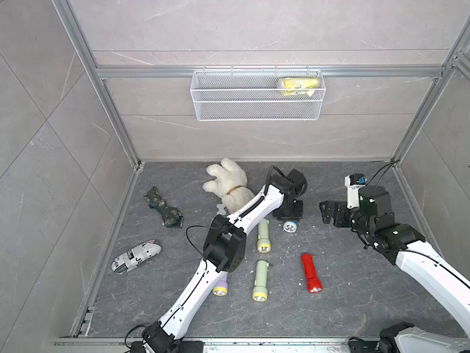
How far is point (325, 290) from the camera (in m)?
0.869
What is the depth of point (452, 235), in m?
0.952
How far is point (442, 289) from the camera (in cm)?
47.0
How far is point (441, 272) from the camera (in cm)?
49.6
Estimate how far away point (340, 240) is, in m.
0.986
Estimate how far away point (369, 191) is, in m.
0.632
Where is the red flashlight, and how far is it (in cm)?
(314, 283), 85.0 cm
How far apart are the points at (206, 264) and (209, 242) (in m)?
0.053
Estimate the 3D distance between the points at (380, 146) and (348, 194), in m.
0.615
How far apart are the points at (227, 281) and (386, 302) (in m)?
0.499
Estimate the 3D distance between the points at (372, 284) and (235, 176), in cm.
59.6
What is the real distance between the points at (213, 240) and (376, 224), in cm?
38.6
